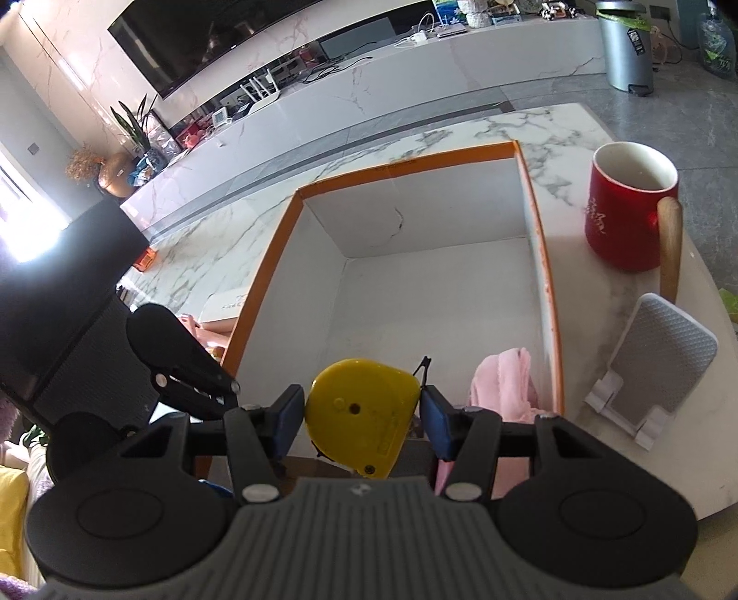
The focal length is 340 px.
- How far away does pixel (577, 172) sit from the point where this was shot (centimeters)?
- Pixel (577, 172) sits about 35.7 cm away.
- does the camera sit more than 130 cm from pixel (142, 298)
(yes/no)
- No
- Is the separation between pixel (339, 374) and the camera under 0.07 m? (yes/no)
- No
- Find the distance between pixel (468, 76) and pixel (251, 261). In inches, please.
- Somewhere around 61.8 in.
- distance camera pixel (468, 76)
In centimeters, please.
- Estimated at 138.9 cm.
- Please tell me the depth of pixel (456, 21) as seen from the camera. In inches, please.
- The camera is 51.1 in from pixel (456, 21).
